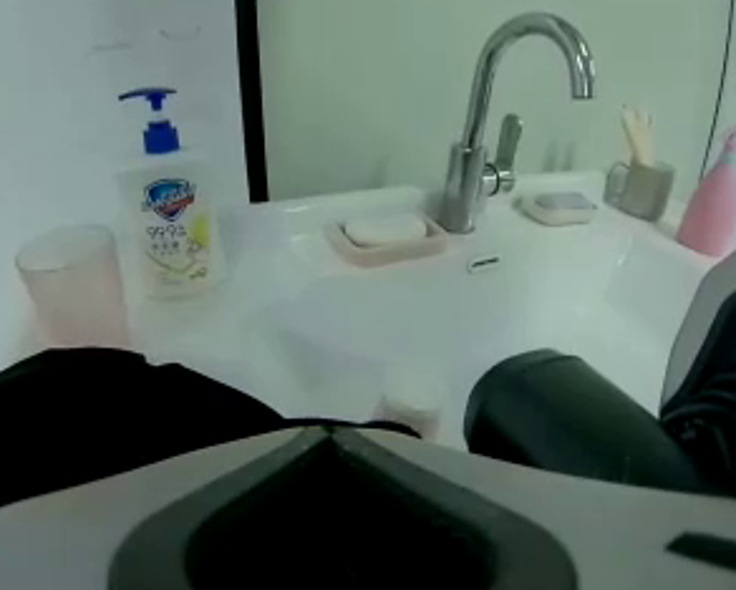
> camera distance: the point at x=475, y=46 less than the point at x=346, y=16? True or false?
false
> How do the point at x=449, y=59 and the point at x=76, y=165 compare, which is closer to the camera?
The point at x=76, y=165, I think.
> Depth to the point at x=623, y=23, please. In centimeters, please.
Roughly 66.4 cm from the viewpoint.
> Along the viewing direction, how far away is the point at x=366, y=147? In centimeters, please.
The camera is 59.5 cm from the point at x=366, y=147.
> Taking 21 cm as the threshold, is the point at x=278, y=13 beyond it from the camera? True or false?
true
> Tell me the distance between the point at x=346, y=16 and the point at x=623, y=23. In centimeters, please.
Looks like 67.9 cm.
